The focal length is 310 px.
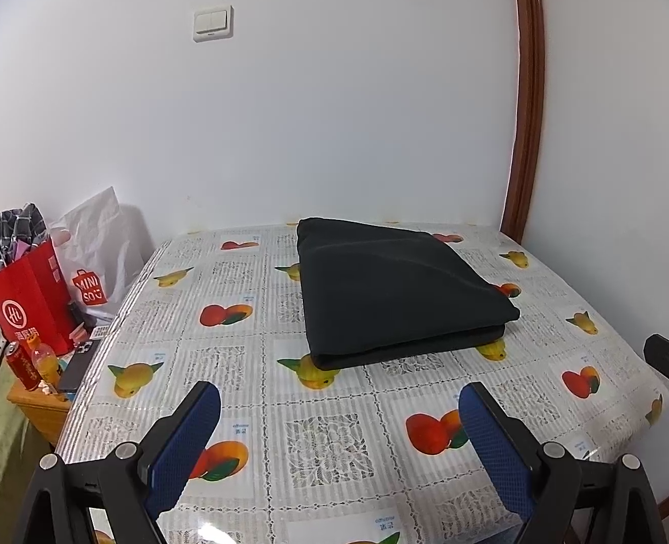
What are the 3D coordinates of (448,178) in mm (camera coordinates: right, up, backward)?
(309, 259, -789)

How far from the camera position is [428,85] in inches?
26.14

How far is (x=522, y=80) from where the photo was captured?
0.67m

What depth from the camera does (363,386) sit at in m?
0.34

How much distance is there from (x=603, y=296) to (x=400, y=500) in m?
0.72

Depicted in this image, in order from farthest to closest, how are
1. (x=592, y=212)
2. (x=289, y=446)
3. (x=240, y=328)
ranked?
(x=592, y=212) > (x=240, y=328) > (x=289, y=446)

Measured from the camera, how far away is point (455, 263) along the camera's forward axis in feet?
1.54

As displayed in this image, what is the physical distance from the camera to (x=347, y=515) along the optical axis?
20.9 centimetres

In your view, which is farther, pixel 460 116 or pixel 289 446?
pixel 460 116

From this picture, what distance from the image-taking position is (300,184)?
73.4 cm

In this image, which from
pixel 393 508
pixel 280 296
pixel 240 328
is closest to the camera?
pixel 393 508

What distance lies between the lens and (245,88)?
1.980 ft

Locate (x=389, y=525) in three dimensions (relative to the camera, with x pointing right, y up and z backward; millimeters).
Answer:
(47, -215, -199)

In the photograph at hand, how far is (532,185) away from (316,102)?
2.204 feet

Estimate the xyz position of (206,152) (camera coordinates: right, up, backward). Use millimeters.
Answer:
(-299, 284, -655)

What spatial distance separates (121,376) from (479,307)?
0.49 m

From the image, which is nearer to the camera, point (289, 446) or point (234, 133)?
point (289, 446)

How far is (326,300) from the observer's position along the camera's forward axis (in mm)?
400

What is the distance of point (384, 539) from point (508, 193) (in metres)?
0.94

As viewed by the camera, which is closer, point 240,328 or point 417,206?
point 240,328

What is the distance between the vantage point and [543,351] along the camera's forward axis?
1.280ft

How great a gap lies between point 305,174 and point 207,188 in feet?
0.78

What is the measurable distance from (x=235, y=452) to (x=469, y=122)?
2.885 feet
